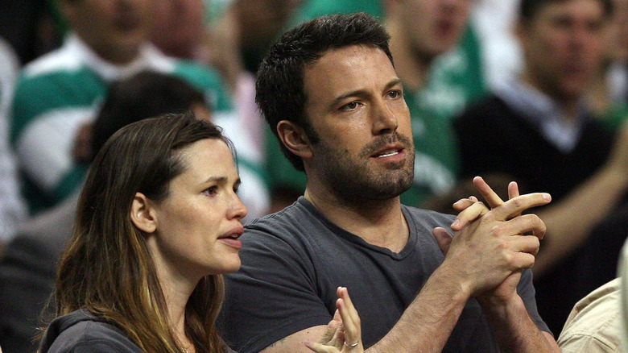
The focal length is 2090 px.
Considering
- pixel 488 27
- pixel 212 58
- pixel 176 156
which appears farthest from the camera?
pixel 488 27

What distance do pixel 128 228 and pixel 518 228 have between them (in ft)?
3.16

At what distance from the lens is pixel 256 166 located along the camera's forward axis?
10.3 meters

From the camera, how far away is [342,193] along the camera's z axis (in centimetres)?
534

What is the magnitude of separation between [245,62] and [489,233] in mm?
6794

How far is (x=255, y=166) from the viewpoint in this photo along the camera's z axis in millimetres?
10320

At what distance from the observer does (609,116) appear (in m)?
12.3

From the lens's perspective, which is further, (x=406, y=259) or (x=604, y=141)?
(x=604, y=141)

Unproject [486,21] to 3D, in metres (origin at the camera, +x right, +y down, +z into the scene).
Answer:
(1.10, -0.99, 13.31)

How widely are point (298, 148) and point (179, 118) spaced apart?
0.65m

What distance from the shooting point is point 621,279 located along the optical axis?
3.45 meters

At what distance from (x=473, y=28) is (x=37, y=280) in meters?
5.68

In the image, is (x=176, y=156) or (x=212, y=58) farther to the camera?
(x=212, y=58)

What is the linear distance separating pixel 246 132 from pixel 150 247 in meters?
6.17

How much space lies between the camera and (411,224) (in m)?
5.54

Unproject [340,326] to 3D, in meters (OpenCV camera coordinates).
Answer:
(0.06, 0.32, 4.50)

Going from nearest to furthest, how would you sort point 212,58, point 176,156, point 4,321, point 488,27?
1. point 176,156
2. point 4,321
3. point 212,58
4. point 488,27

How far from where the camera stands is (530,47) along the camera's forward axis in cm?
1128

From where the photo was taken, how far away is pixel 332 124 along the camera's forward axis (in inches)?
207

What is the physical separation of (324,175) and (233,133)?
493 cm

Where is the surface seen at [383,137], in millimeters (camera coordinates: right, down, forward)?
(174, -97, 5215)

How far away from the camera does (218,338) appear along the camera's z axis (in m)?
4.91

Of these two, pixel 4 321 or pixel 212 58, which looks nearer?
pixel 4 321
